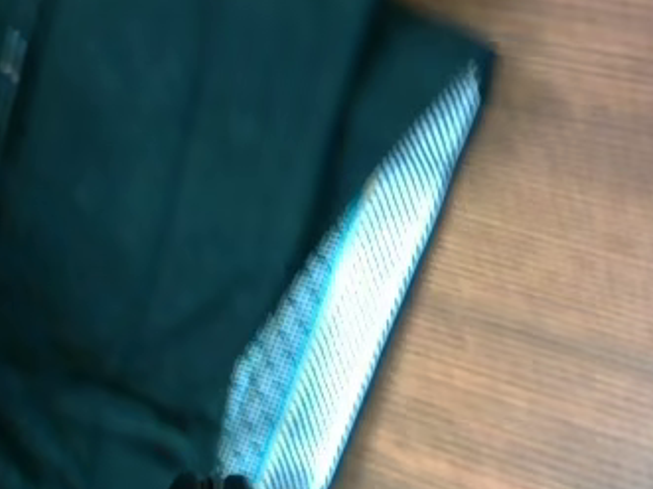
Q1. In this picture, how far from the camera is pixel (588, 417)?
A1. 18.8 cm from the camera.

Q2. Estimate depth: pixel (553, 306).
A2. Roughly 19.0 cm from the viewpoint.

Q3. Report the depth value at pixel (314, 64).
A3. 18.6 cm from the camera.

